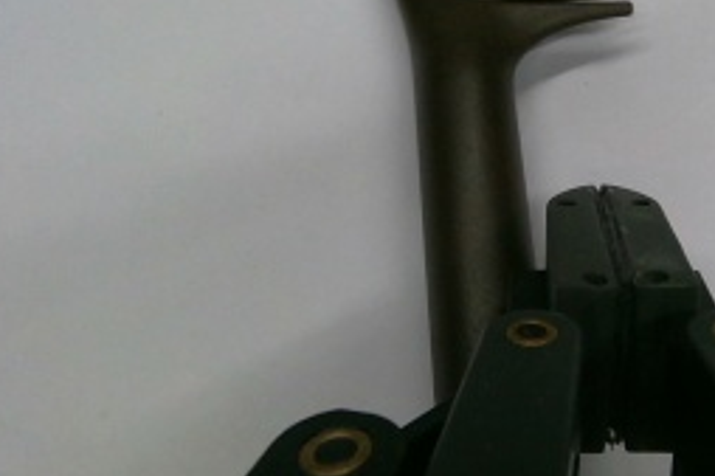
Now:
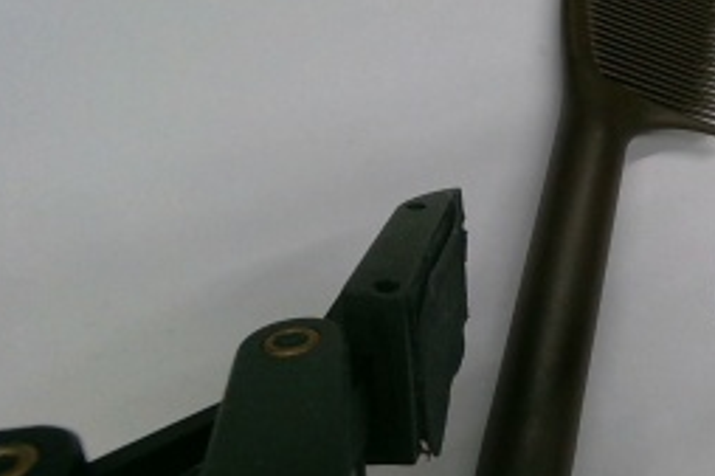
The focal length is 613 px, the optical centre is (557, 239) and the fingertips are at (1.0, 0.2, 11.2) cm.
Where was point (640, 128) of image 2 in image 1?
[521, 45]
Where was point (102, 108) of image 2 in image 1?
out of view
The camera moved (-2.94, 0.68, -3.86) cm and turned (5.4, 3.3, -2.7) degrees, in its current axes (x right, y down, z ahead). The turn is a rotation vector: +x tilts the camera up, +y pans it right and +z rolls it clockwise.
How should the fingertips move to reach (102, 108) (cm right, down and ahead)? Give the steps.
Match in image 1: out of view, so can't triangulate
Estimated depth ≈ 14.8 cm
Right of the camera = (x - centre x) × depth / focal length = (102 - 557) × 14.8 / 613 = -11.0 cm
Down from the camera = (y - centre y) × depth / focal length = (108 - 239) × 14.8 / 613 = -3.2 cm
From the fingertips = (right, down, depth) - fingertips = (-11.0, -3.2, 14.8) - (1.0, 0.2, 11.2) = (-12.0, -3.4, 3.6) cm
Is that point where the fingertips would close? no
